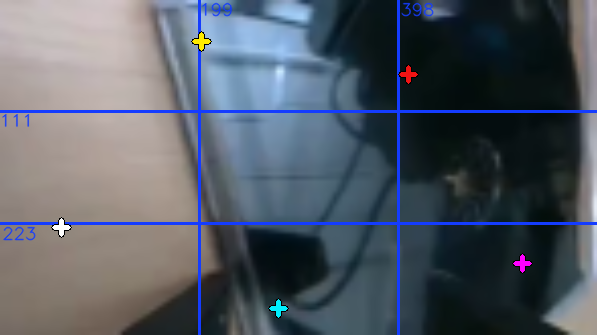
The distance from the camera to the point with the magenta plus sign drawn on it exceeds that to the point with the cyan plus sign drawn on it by 69 millimetres.
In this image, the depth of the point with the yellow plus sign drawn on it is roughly 101 millimetres.
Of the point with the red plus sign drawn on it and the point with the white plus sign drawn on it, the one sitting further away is the point with the red plus sign drawn on it.
